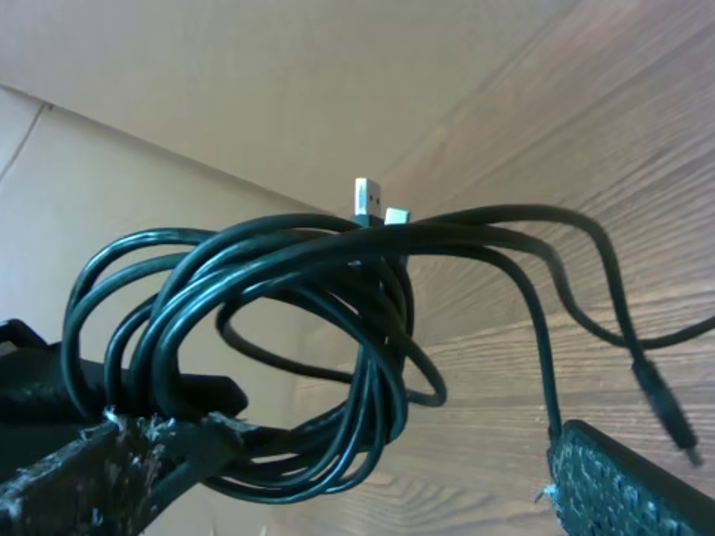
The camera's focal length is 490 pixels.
Is it more than 0.47 m from the camera to pixel (682, 176)?
A) Yes
B) No
-> B)
How far into the scene is pixel (194, 444), counting from the camera?
A) 0.297 m
B) 0.617 m
C) 0.143 m
-> C)
what is distance between pixel (586, 137) and pixel (194, 444)
A) 0.709 m
B) 0.468 m
-> B)
how much behind pixel (125, 514) is pixel (276, 258)
A) 0.018 m
B) 0.034 m
-> B)
From where this photo was taken, how far away is pixel (438, 428)?
A) 0.287 m
B) 1.072 m
C) 2.069 m
D) 0.555 m
-> D)
Under 1 m from the camera, pixel (586, 137)?
A) No
B) Yes
-> B)
What is the distance between the camera and pixel (484, 320)?
A) 0.351 m
B) 0.814 m
C) 0.230 m
D) 0.535 m
-> D)
